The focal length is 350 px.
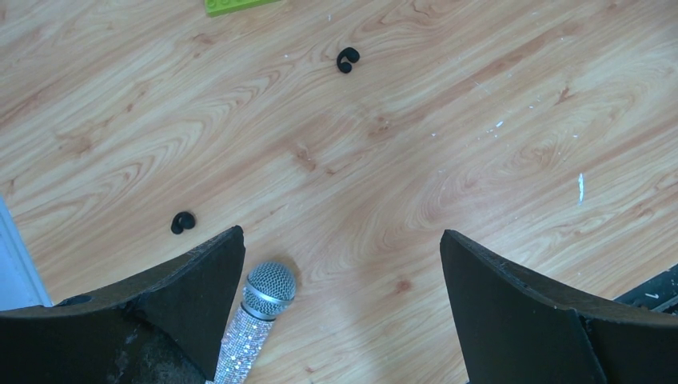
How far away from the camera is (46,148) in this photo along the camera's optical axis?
39.2 cm

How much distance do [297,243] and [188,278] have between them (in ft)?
0.901

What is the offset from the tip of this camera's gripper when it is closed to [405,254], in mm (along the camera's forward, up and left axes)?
(211, -44, -64)

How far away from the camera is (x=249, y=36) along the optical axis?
388mm

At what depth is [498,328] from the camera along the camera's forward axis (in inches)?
3.75

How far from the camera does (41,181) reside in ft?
1.277

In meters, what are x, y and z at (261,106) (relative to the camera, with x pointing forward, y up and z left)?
(0.381, 0.099, 0.093)

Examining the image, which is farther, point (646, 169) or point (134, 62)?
point (134, 62)

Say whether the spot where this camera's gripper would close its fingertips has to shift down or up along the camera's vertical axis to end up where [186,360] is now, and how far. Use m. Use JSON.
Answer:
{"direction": "down", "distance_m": 0.028}

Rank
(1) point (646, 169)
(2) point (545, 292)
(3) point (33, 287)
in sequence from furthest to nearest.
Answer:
1. (3) point (33, 287)
2. (1) point (646, 169)
3. (2) point (545, 292)

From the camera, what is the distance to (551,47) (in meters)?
0.367

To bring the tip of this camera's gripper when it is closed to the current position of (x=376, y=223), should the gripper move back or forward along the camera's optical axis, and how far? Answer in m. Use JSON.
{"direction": "forward", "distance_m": 0.216}

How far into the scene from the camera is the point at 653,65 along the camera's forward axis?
0.360m

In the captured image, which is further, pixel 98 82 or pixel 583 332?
pixel 98 82

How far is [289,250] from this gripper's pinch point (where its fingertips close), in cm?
23.0

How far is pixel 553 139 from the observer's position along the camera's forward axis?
360 millimetres

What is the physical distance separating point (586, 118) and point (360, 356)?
34.2 cm

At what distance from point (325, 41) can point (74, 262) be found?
14.62 inches

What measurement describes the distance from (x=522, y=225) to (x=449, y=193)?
0.266ft

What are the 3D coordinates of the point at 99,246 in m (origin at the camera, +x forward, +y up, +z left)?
(0.380, -0.056, 0.273)

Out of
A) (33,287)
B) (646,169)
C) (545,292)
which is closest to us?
(545,292)

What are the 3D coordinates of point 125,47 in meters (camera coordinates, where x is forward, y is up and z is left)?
(0.395, 0.171, 0.254)

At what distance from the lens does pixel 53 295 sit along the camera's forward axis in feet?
1.243

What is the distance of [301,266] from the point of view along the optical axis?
0.366 metres

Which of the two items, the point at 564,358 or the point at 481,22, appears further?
the point at 481,22

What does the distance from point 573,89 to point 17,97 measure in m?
0.624

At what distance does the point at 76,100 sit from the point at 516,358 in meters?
0.492
